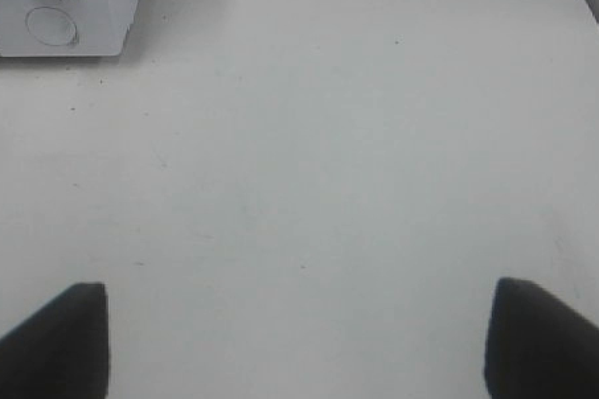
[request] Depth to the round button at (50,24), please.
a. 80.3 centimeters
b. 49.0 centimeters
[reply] b. 49.0 centimeters
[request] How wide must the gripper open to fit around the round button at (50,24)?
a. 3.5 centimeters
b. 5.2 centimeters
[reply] a. 3.5 centimeters
